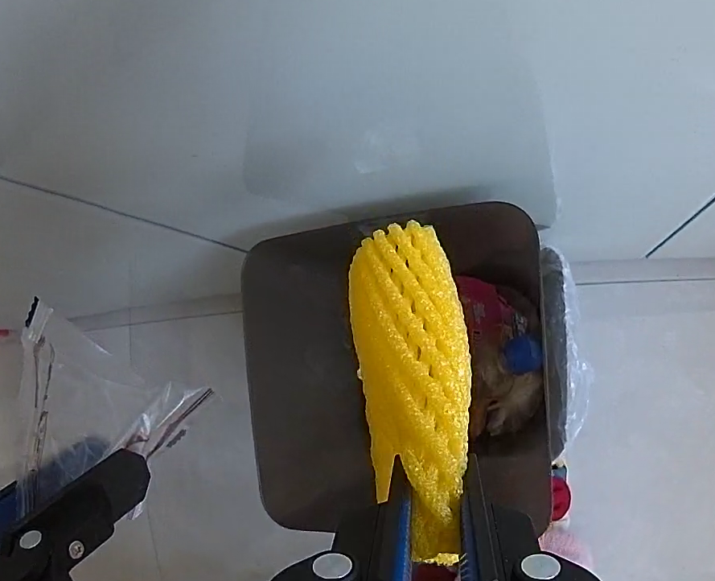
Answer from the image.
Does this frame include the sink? no
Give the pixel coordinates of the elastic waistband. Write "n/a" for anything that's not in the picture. n/a
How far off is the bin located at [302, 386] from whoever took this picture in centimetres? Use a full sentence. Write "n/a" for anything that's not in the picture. The bin located at [302, 386] sits 36.2 centimetres from the camera.
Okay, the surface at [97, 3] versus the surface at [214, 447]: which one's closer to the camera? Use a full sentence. Comparing the surface at [97, 3] with the surface at [214, 447], the nearer to the camera is the surface at [97, 3].
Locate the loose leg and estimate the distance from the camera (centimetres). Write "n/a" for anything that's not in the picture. n/a
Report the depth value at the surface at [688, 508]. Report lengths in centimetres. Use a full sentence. The surface at [688, 508] sits 50.5 centimetres from the camera.
